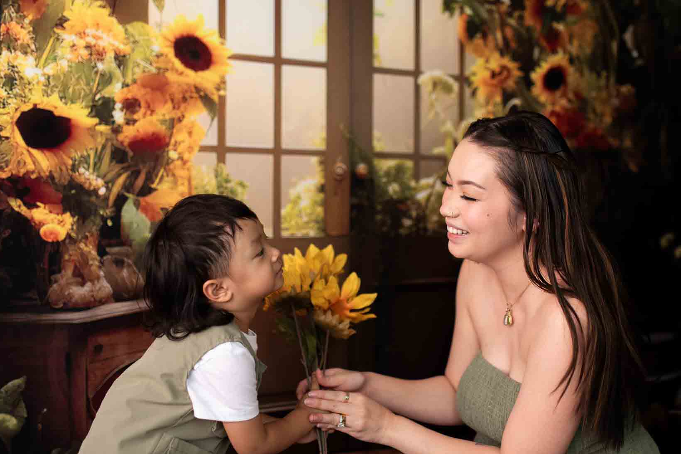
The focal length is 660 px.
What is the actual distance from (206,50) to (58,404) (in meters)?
1.20

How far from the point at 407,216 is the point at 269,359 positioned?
83 centimetres

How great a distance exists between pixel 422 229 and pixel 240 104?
928mm

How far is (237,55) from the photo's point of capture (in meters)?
2.33

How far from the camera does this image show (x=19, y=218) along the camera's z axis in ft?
6.15

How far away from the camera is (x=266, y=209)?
2436 mm

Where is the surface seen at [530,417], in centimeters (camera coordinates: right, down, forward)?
(32, 32, 112)

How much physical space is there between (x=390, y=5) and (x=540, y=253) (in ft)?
5.86

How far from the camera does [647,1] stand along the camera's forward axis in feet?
10.2

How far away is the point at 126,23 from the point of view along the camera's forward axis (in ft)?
6.64

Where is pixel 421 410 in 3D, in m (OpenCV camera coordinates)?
(0.18, 0.41, 1.48)

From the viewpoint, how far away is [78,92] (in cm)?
194

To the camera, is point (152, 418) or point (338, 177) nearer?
point (152, 418)

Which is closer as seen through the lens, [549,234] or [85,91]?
[549,234]

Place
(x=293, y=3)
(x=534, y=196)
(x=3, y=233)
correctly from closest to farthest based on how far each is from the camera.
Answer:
(x=534, y=196), (x=3, y=233), (x=293, y=3)

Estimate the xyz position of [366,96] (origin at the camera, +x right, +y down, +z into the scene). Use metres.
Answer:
(0.10, -0.52, 2.64)

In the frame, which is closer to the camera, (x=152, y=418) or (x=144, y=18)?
(x=152, y=418)

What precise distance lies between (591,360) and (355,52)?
5.84ft

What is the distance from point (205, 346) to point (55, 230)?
893 mm

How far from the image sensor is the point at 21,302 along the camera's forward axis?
1884 mm

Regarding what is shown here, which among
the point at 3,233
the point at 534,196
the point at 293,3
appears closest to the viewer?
the point at 534,196

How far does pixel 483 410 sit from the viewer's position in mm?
1307

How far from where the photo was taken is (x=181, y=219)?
1302mm
